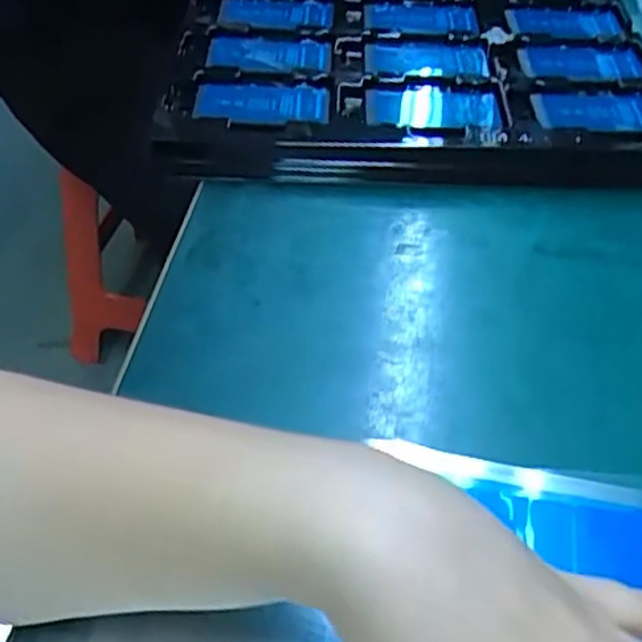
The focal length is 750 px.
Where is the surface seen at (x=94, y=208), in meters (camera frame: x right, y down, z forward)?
(-0.323, -0.160, 1.079)

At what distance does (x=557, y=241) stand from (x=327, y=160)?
5.55 inches

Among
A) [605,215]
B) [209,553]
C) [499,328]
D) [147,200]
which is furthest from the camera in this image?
[147,200]

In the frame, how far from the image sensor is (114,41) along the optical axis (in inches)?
29.00

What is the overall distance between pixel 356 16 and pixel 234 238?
0.26 m

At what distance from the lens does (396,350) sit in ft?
1.18

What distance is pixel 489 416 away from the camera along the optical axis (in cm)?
33.4

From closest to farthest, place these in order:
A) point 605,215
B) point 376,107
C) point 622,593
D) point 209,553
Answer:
point 209,553 → point 622,593 → point 605,215 → point 376,107

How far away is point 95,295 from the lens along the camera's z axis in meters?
1.16

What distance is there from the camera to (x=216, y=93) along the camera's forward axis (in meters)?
0.49

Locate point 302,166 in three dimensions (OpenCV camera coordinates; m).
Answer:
(-0.011, -0.092, 0.445)

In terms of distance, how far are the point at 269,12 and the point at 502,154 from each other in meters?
0.23

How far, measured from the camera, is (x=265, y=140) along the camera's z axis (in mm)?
446

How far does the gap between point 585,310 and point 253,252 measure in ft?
0.58

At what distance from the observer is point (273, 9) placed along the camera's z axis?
55.4 cm

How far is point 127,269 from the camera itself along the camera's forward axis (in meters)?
1.54

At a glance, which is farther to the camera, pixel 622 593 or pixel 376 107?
pixel 376 107

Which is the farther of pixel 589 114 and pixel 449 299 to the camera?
pixel 589 114

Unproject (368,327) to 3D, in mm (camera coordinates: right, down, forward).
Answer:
(24, 3, 373)

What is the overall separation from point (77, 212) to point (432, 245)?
817 millimetres

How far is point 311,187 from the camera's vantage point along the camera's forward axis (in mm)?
449

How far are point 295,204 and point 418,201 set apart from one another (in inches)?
2.81
